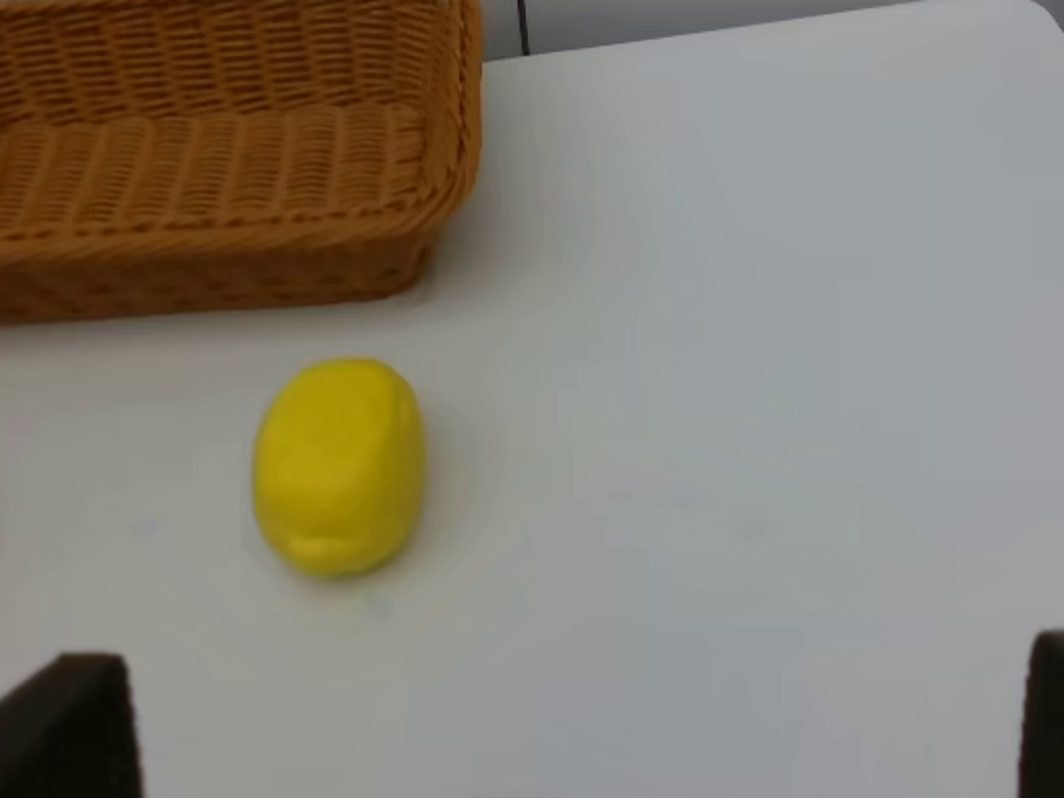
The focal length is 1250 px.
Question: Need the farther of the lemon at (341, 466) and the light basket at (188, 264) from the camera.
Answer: light basket

